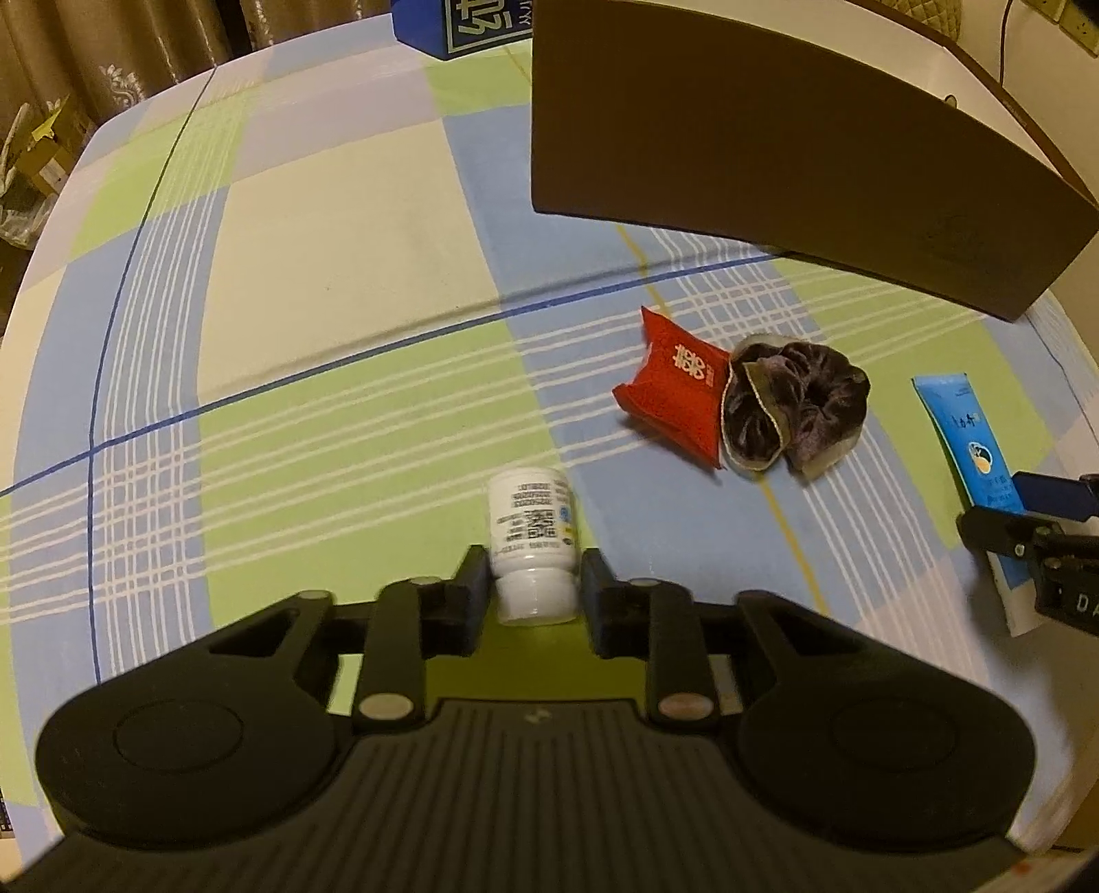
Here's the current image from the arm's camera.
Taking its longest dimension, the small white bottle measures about 0.047 m.
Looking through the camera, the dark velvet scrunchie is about 0.165 m away.
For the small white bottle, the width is 0.026 m.
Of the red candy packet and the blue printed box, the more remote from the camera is the blue printed box.
